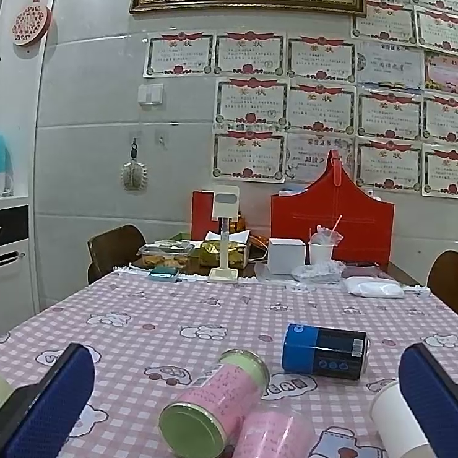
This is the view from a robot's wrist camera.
What is the maximum extent of the blue can seen at [324, 343]? Roughly is fine. Reply in plain English.
Around 4 inches, longest side.
If I'm looking through this camera, how far away is the white paper cup seen at [401, 430]? Roughly is fine. Reply in plain English.
The white paper cup seen at [401, 430] sits about 12 inches away.
Okay, the pink-and-green can seen at [213, 408] versus the blue can seen at [324, 343]: which one's closer to the camera? Reply in plain English.
The pink-and-green can, by the look of it.
How far back from the lens is the pink cup seen at [268, 455]? Roughly is fine. Reply in plain English.
The pink cup seen at [268, 455] sits about 10 inches away.
